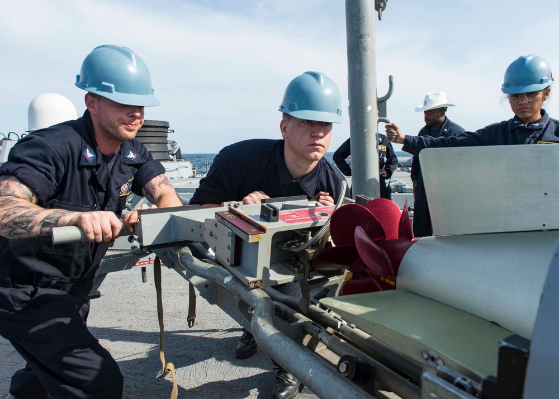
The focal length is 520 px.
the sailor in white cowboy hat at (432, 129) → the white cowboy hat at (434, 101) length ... 0.8 ft
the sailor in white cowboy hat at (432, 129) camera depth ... 15.1 ft
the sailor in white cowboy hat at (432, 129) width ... 1.4 ft
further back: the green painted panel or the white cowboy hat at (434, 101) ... the white cowboy hat
